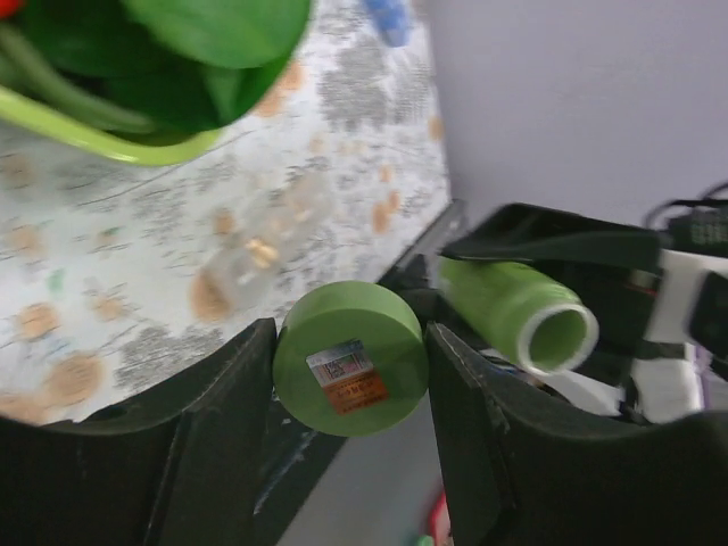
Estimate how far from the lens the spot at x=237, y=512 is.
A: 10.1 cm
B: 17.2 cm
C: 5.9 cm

A

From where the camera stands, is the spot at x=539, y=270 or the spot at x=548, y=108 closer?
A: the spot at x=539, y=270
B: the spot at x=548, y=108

A

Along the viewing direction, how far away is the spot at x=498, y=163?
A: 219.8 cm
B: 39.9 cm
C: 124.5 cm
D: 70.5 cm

D

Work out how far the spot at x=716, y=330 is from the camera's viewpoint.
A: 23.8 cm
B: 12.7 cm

A

